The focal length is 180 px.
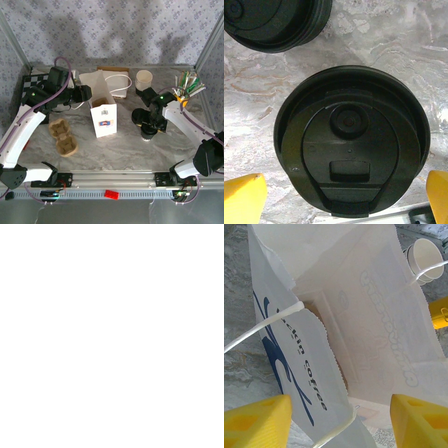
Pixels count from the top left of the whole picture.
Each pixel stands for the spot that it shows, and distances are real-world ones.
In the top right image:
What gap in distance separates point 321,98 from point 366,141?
0.030 meters

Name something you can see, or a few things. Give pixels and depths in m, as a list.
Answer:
- takeout coffee [351, 140]: 0.091 m

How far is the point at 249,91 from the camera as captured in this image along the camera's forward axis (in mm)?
216

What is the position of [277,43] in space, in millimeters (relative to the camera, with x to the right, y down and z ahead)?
(-46, -55, 146)

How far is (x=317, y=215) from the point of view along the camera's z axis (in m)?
0.286

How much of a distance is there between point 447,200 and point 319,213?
0.829 feet

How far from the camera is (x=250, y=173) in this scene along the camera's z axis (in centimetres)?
26.4

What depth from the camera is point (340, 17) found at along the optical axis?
0.582 ft

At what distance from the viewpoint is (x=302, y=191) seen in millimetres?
107

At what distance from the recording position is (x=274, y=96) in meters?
0.216

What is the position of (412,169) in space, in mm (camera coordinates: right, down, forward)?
(40, 30, 93)

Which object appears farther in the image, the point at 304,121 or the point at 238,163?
the point at 238,163

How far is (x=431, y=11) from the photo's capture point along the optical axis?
167mm

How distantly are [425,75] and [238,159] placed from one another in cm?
26.2

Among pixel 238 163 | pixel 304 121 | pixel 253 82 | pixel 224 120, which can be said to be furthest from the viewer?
pixel 238 163

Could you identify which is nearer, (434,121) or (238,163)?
(434,121)

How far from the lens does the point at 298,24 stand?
0.135 meters

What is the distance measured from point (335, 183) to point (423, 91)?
14.9 cm
